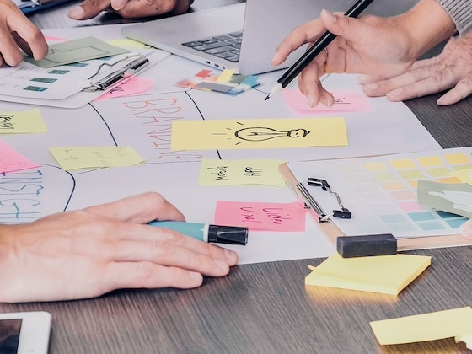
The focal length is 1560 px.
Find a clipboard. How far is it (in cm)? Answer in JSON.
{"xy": [337, 232], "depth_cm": 123.4}
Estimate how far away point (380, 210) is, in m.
1.263
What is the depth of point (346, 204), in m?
1.274
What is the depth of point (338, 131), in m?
1.422
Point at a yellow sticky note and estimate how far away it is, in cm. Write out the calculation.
Location: (257, 133)
Edge pixels: (173, 136), (345, 131)
Apparent size = √((345 - 173)² + (136 - 131)²) = 172 px
Physical size ≈ 15.6 cm
Depth = focal length × physical size / apparent size = 1560 × 15.6 / 172 = 141.5 cm
